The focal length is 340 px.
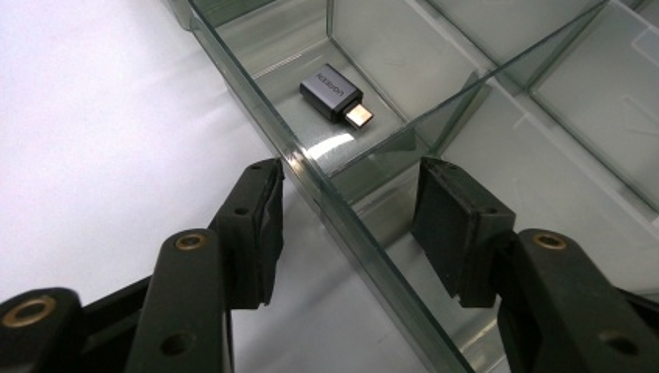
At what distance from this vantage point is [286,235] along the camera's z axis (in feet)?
0.353

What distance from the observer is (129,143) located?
11.7cm

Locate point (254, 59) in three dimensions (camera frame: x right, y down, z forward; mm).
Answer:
(-29, -49, 131)

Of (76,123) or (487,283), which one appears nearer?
(487,283)

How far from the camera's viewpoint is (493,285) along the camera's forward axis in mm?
65

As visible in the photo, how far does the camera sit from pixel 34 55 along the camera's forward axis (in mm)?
129

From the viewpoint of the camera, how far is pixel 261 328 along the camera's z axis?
0.097 metres

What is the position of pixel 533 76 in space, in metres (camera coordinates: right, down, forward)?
(0.072, -0.038, 0.116)

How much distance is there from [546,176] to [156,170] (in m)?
0.117

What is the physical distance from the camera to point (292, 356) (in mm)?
95

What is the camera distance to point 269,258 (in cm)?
7.6

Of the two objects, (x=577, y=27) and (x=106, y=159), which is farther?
(x=106, y=159)

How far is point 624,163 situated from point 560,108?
28mm

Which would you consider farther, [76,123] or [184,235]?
[76,123]

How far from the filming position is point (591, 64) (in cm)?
10.4

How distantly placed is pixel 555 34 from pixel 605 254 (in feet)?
0.186

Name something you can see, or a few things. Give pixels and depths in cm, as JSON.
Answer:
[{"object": "small USB adapter", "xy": [336, 94], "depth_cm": 11.8}]
